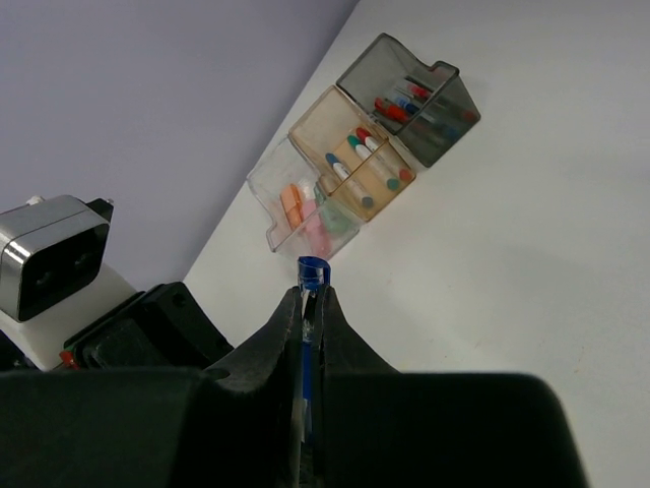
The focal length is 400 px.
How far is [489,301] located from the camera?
30.9 centimetres

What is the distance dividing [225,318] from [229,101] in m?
0.341

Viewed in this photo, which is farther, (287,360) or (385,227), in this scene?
(385,227)

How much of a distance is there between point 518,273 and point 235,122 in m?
0.503

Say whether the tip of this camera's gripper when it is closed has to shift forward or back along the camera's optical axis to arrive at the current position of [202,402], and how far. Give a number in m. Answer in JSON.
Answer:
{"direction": "back", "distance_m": 0.114}

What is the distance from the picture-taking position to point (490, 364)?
28.8 cm

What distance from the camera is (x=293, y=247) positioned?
41.6 cm

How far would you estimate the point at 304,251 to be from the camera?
1.397 feet

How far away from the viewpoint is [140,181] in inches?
23.46

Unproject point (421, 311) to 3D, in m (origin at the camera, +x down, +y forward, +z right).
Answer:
(0.055, 0.343, 0.081)

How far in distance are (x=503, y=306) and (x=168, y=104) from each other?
527mm

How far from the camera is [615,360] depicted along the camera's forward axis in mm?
241

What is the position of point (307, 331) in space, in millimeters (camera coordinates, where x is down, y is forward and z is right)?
(22, 105, -5)

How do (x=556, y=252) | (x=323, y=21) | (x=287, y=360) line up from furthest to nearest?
1. (x=323, y=21)
2. (x=556, y=252)
3. (x=287, y=360)

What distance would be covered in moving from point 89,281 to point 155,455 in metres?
0.187

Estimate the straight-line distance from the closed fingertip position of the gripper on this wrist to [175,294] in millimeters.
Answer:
93

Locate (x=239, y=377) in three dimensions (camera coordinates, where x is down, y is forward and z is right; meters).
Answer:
(0.024, 0.073, -0.016)

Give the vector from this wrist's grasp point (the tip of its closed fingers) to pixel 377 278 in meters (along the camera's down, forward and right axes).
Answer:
(0.011, 0.242, 0.054)

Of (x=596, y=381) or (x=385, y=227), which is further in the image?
(x=385, y=227)

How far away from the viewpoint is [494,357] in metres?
0.288

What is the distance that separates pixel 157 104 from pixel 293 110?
0.208 m

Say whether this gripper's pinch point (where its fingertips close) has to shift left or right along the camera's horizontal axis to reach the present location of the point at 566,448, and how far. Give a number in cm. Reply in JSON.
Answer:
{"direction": "right", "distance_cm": 2.4}

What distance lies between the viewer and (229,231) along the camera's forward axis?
2.048ft

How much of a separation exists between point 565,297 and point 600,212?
6.7cm

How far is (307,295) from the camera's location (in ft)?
0.444

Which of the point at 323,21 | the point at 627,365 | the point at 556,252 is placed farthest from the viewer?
the point at 323,21

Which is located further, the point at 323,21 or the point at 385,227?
the point at 323,21
